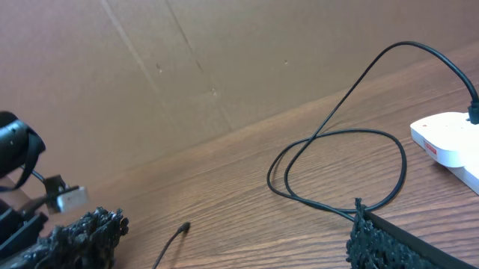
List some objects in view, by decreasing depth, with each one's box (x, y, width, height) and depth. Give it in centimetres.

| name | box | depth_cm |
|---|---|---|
| white plastic device | [57, 187, 32, 26] | 33.8 |
| white plastic device | [410, 112, 69, 82] | 25.1 |

